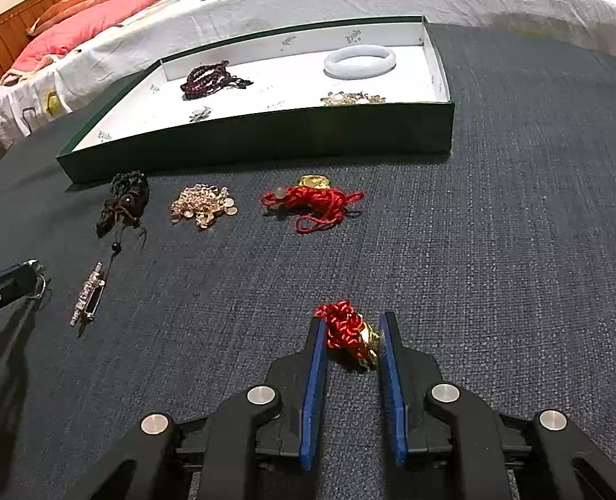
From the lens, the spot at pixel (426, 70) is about twenty-seven centimetres away.
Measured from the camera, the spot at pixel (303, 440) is seven centimetres away.
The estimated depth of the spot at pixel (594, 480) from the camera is four centimetres.
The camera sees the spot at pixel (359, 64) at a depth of thirty centimetres.
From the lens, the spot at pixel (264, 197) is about nineteen centimetres away.
